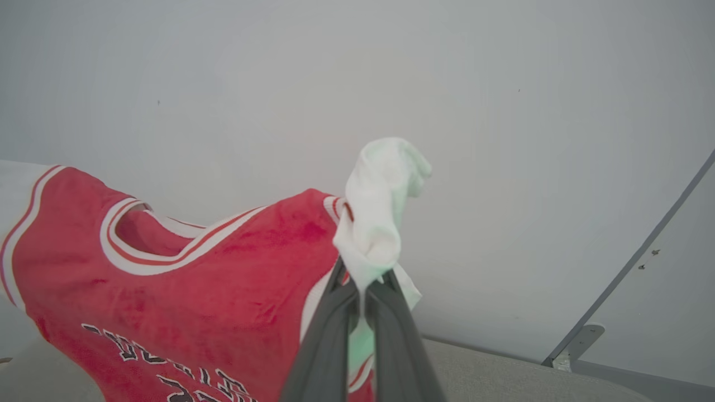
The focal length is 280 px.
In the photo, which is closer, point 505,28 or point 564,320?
point 505,28

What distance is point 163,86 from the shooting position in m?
0.457

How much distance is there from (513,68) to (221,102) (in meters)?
0.415

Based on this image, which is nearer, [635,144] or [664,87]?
[664,87]

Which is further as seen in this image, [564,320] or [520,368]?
[564,320]

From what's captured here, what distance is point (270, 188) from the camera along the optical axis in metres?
0.519

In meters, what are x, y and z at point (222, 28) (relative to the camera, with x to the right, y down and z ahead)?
(-0.187, -0.268, 0.371)

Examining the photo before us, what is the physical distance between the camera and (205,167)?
1.769 feet

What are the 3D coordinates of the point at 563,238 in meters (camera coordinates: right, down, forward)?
(0.299, 0.022, 0.398)

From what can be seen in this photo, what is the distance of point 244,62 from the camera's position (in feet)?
1.278

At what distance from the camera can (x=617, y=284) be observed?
1.362ft

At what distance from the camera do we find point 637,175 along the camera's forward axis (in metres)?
0.318

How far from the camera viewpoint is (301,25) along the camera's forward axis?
339 millimetres

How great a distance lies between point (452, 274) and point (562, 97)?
1.048ft

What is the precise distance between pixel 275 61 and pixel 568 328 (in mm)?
664

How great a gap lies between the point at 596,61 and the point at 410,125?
20.2 cm

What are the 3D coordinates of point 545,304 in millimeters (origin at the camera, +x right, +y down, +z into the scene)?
(331, 144, 484)

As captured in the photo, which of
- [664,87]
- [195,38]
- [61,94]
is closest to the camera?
[664,87]

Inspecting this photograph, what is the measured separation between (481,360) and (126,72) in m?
0.758

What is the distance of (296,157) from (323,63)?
152 mm

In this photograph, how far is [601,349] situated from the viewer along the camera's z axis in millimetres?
506

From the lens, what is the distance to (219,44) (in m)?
0.386

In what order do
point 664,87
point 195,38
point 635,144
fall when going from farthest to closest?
point 195,38 > point 635,144 > point 664,87
